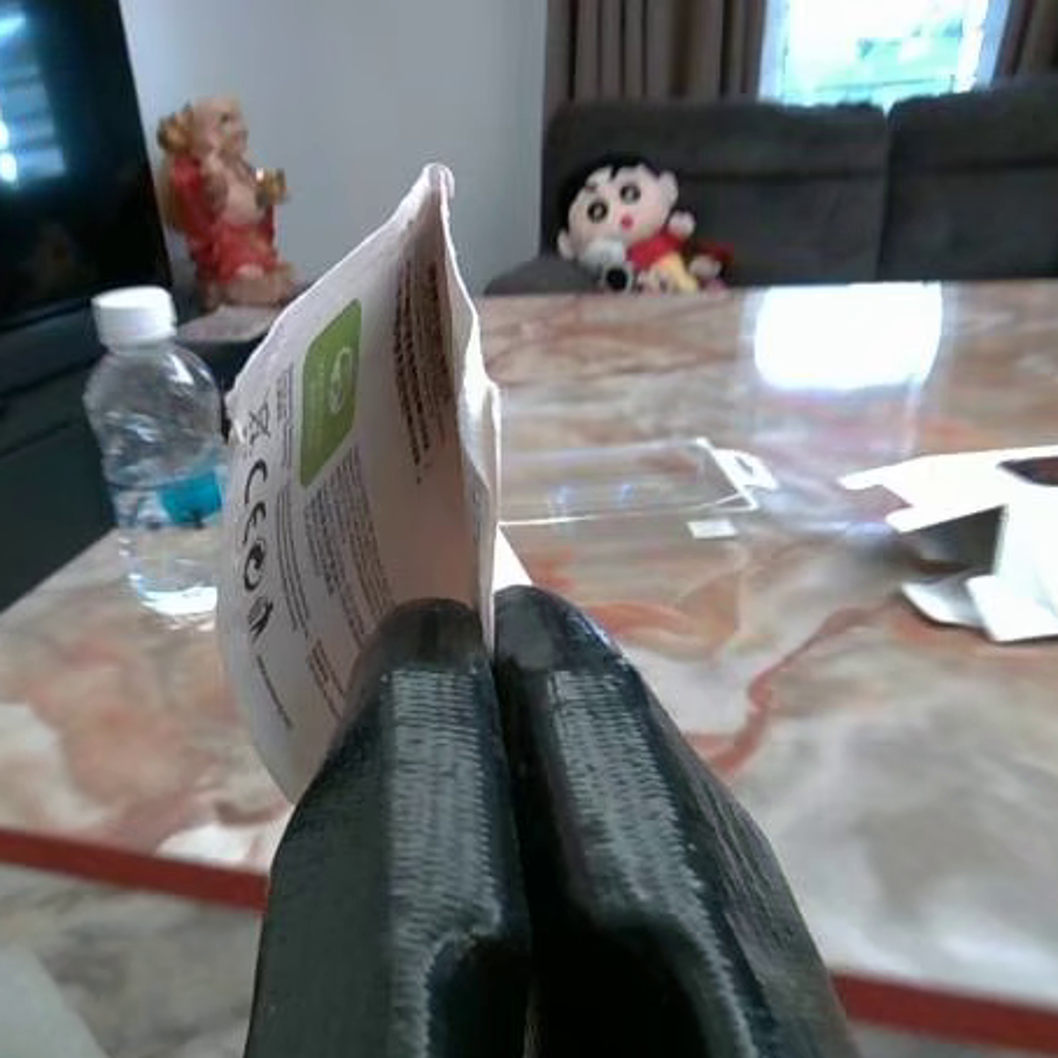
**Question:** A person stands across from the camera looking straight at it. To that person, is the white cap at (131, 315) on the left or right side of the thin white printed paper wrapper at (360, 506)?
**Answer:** right

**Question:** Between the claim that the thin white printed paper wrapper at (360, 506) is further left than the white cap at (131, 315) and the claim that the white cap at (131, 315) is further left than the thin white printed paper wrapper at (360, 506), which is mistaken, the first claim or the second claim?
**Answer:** the first claim

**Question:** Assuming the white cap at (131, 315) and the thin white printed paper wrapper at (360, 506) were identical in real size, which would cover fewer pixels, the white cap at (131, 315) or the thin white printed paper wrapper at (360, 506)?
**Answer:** the white cap

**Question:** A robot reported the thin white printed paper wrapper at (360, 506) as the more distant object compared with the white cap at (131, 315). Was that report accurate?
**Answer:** no

